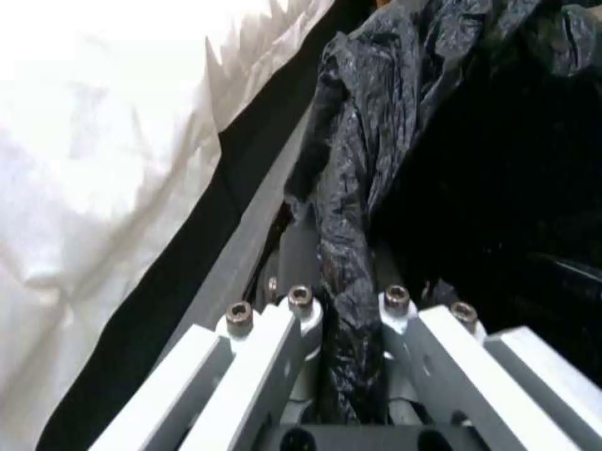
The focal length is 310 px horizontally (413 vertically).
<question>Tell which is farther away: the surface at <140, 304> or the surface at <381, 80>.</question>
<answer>the surface at <140, 304></answer>
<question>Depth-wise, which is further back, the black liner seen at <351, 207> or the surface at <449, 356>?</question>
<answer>the black liner seen at <351, 207></answer>
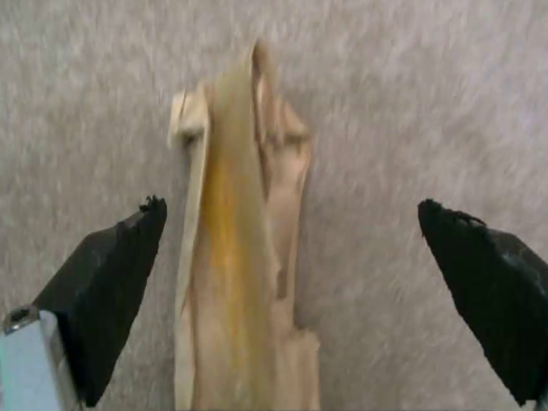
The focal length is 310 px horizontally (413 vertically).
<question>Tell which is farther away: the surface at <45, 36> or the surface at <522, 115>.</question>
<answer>the surface at <522, 115></answer>
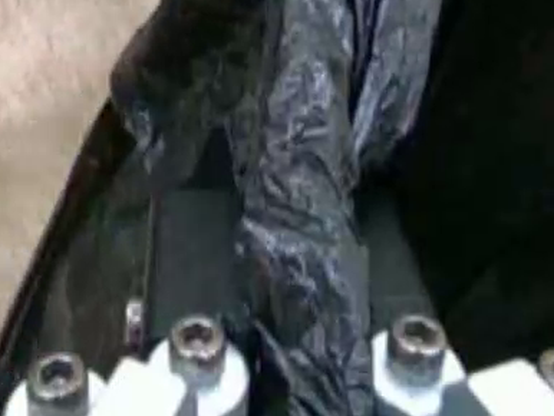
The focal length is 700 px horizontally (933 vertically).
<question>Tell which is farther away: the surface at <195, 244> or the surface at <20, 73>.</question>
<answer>the surface at <20, 73></answer>
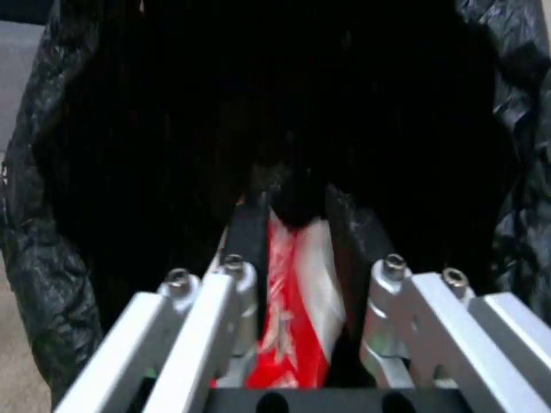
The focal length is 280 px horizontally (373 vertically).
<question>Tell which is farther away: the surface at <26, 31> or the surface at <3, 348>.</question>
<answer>the surface at <26, 31></answer>
